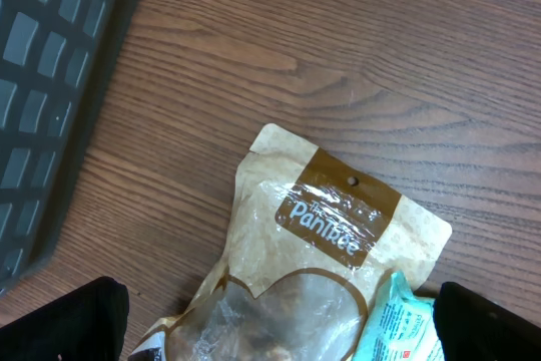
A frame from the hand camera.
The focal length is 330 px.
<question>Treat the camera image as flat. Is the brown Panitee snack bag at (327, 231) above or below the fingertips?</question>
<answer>The brown Panitee snack bag at (327, 231) appears above the fingertips in the camera image.</answer>
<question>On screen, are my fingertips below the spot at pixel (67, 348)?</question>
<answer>No.</answer>
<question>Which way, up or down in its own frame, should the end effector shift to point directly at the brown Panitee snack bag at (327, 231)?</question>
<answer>It's down in the gripper's frame.</answer>
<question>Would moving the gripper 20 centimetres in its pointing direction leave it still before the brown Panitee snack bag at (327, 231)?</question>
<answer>No.</answer>
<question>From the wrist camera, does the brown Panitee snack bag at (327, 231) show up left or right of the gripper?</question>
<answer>I'd say right.</answer>
